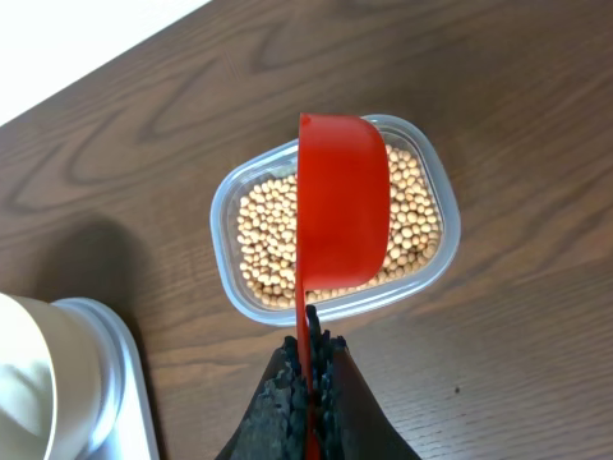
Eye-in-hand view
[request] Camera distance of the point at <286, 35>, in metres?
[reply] about 0.384 m
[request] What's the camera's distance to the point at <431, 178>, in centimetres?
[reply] about 25.5 cm
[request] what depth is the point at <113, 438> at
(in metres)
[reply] about 0.354 m
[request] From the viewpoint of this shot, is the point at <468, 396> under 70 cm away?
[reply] yep
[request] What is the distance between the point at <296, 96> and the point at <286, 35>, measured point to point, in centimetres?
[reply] about 6.4 cm
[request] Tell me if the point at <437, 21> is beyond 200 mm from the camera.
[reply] yep
